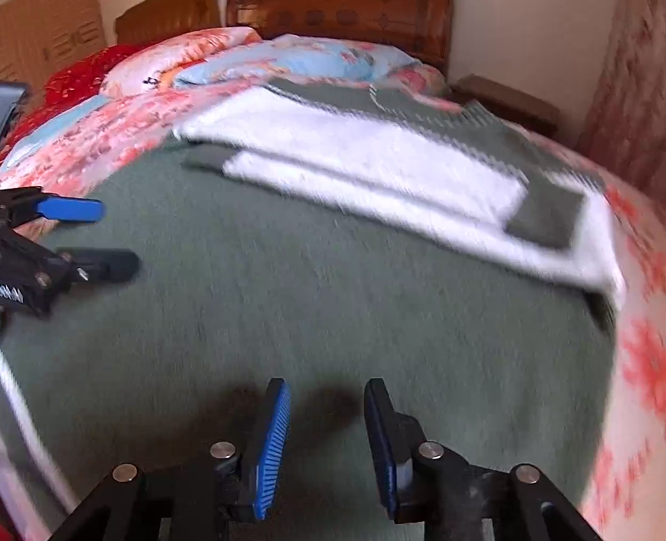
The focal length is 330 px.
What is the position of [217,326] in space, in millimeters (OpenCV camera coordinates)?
(-56, 27, 151)

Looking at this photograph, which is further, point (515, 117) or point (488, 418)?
point (515, 117)

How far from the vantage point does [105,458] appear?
0.340 feet

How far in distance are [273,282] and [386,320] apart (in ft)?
0.200

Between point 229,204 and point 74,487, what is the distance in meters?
0.198

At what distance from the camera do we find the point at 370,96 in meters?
0.348

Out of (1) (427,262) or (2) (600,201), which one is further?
(2) (600,201)

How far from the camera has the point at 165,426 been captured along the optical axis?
118 mm

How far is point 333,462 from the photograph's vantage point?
109 millimetres

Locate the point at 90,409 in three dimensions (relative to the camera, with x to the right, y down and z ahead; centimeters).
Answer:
(-12.1, 6.6, 11.9)

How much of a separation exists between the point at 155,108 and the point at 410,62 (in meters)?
1.266

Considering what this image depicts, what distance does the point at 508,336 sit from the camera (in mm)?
143

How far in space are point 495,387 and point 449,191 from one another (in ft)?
0.408

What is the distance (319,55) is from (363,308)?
3.492 feet

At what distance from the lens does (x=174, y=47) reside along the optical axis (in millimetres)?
1010

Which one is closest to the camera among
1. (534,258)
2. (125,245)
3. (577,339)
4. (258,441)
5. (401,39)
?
(258,441)

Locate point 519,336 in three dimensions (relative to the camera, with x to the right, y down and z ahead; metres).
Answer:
(0.093, 0.031, 0.143)

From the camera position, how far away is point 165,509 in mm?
57

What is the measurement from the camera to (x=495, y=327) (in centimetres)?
14.7

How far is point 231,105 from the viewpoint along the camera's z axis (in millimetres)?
314

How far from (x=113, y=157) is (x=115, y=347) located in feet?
0.973

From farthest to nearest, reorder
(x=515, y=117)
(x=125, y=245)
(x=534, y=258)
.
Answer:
(x=515, y=117)
(x=125, y=245)
(x=534, y=258)
